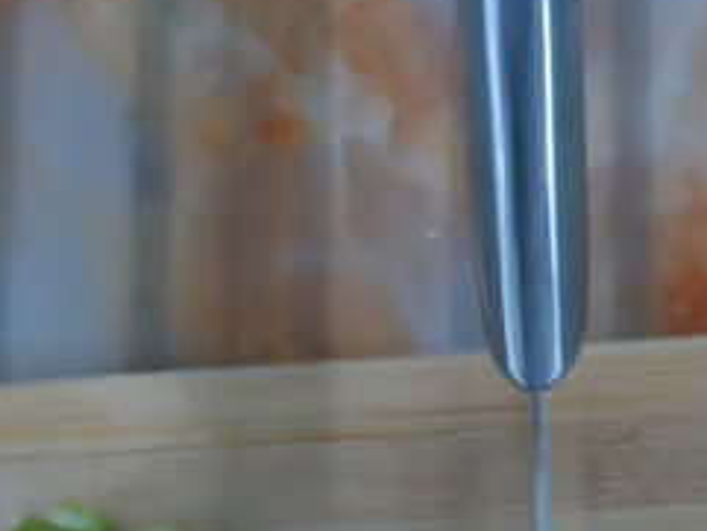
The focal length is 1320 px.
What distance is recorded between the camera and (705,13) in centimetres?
32.9

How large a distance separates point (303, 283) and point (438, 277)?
0.111 ft

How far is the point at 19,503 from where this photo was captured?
1.058ft

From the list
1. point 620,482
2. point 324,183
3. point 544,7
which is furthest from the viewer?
point 324,183

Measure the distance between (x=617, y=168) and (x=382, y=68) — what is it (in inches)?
2.55

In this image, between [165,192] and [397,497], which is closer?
[397,497]

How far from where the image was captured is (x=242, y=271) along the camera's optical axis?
1.117 ft

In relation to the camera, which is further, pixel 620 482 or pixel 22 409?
pixel 22 409

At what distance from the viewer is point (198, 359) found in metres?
0.338

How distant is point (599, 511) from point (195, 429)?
0.096m

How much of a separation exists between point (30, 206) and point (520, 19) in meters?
0.209

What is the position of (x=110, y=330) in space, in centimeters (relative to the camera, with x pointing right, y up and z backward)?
(-6.0, -1.7, -34.5)

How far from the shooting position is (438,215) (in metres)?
0.333

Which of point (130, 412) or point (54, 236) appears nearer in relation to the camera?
point (130, 412)

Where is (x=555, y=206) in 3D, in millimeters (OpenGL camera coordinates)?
(27, 8, -175)

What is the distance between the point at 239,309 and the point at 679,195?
11.3cm

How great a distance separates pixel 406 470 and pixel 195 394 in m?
0.053

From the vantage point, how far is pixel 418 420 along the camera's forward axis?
30.7 centimetres

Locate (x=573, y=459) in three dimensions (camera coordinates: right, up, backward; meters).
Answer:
(0.050, -0.044, -0.297)

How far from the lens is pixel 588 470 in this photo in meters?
0.296

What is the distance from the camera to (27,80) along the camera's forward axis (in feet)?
1.188

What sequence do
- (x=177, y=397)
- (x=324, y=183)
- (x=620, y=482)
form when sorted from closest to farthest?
(x=620, y=482)
(x=177, y=397)
(x=324, y=183)

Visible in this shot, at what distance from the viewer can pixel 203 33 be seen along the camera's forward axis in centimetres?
35.5
